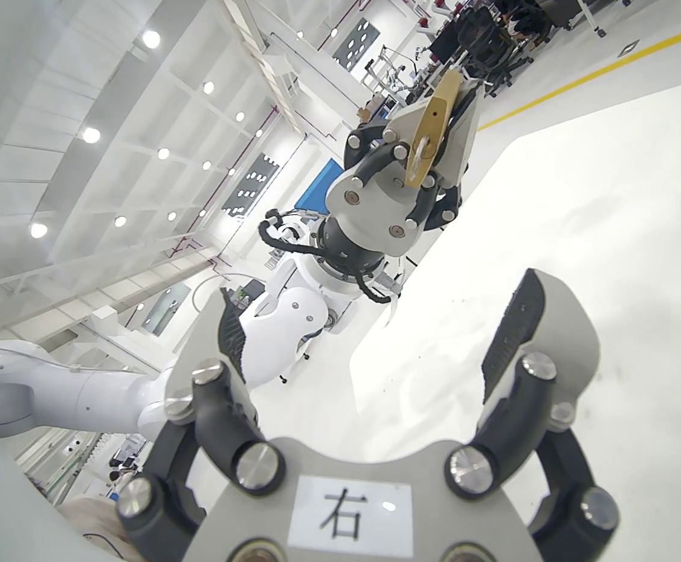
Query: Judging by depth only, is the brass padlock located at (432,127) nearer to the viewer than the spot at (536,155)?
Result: Yes
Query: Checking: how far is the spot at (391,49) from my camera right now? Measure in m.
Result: 5.799 metres
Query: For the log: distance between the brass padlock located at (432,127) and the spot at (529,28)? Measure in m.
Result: 5.720 metres
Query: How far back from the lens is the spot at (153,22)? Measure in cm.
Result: 295.3 centimetres
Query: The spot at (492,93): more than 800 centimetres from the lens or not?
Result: No
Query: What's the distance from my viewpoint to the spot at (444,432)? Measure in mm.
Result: 315 millimetres
